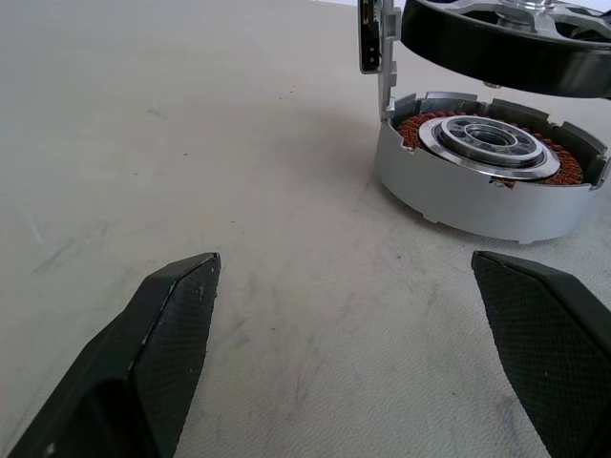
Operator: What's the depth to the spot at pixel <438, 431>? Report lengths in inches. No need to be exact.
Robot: 4 in
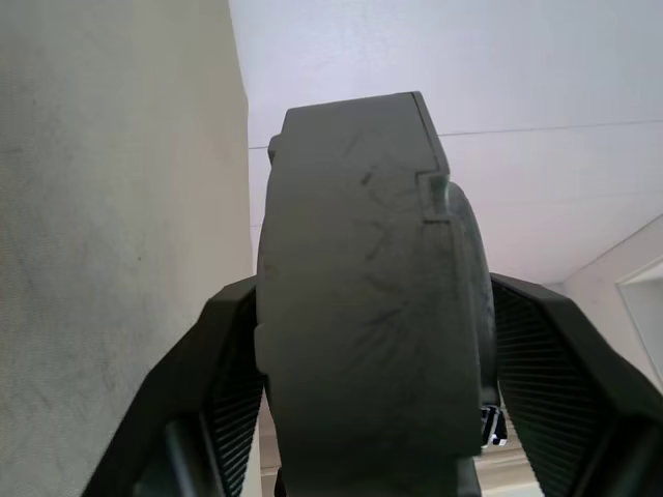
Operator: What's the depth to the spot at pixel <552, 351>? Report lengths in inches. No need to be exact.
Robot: 3 in
